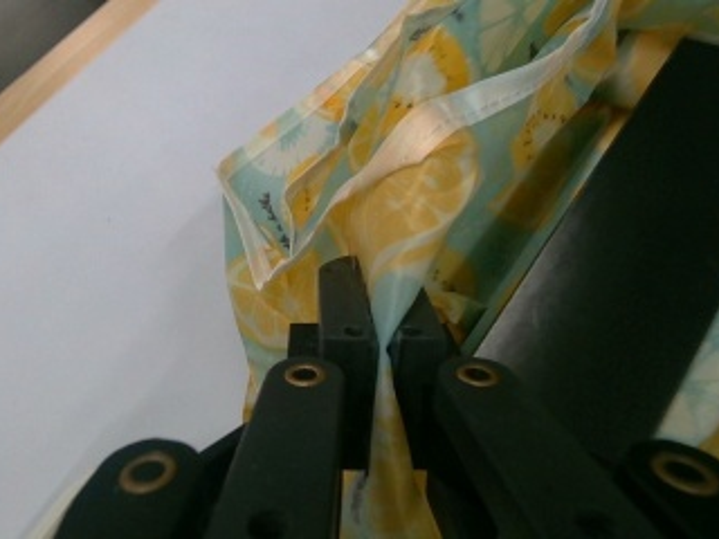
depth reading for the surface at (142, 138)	28 centimeters
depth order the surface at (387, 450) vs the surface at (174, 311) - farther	the surface at (174, 311)
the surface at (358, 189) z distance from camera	11 centimeters
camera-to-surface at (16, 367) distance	22 centimeters
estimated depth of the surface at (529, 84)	12 centimeters
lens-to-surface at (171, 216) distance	25 centimeters
